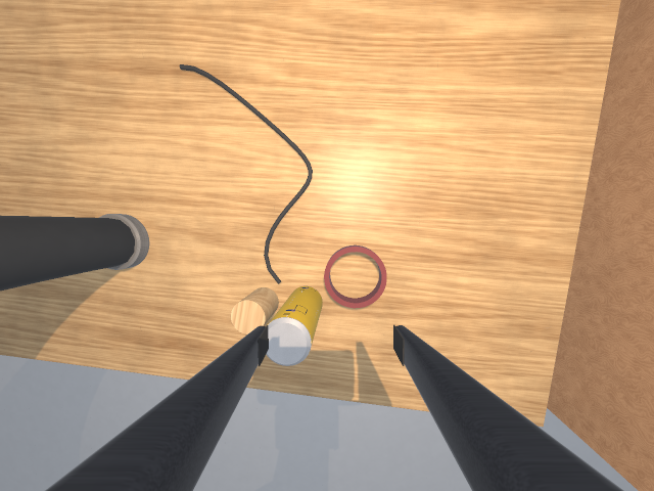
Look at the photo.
Q: What's the distance between the cylinder @ (254, 310) and the can @ (294, 326), in inches? Digits only.
A: 3.8
Q: Relative to the can @ (294, 326), how far back does the cylinder @ (254, 310) sit, in inches? Digits only.
A: 2.9
Q: I need to know: is the spot at pixel (542, 319) over 8 in from the camera? (Y/N)
A: Y
Q: Which is the far one, the spot at pixel (487, 370) or the spot at pixel (129, 392)?
A: spot at pixel (129, 392)
Q: How far off is the spot at pixel (147, 360) from whoever took this picture, in inches? Digits only.
A: 16.0
Q: What depth would a depth sensor at the camera report for the spot at pixel (540, 413), in inches? Digits only.
A: 14.2
